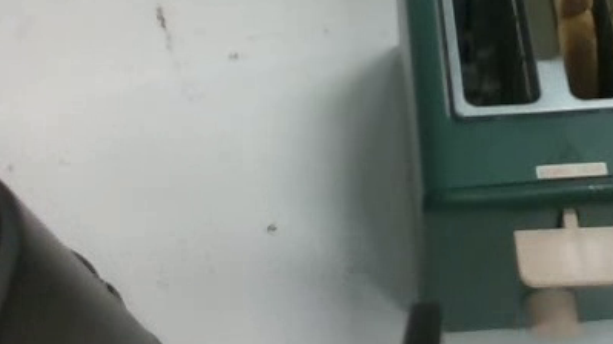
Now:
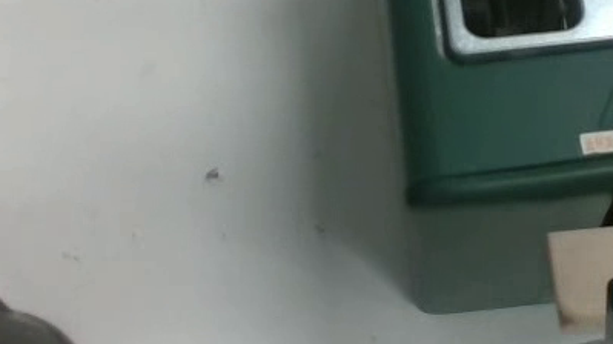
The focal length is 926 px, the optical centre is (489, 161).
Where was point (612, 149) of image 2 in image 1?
[556, 176]
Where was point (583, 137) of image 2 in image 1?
[537, 168]
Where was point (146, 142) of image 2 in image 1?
[223, 203]
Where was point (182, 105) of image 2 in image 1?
[251, 178]
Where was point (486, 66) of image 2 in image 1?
[477, 124]
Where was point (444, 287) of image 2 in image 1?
[443, 297]
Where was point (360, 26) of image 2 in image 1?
[386, 127]
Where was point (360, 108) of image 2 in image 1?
[384, 184]
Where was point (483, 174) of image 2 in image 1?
[473, 188]
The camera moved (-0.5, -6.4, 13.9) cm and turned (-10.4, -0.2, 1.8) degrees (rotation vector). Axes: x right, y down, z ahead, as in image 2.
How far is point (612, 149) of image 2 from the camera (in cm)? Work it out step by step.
Same point in image 1: (556, 176)
Lens distortion: small
Without the rotation = (556, 176) rotated by (10.4, 0.2, -1.8) degrees = (558, 4)
Shift in y = 4 - 149 = -145 px
Pixels from centre = 4 - 161 = -157 px
Depth = (focal length * move down - pixels from centre * move ahead) / shift = (926 * (-6.4) - (-157) * 13.9) / (-145) = (-5926.4 - (-2182.3)) / (-145) = -3744.1 / (-145) = 25.8 cm
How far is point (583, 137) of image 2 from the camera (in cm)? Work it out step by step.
Same point in image 1: (537, 168)
Lens distortion: small
Without the rotation = (537, 168) rotated by (10.4, 0.2, -1.8) degrees = (539, -3)
Shift in y = -3 - 137 = -140 px
Pixels from centre = -3 - 161 = -164 px
Depth = (focal length * move down - pixels from centre * move ahead) / shift = (926 * (-6.4) - (-164) * 13.9) / (-140) = (-5926.4 - (-2279.6)) / (-140) = -3646.8 / (-140) = 26.0 cm
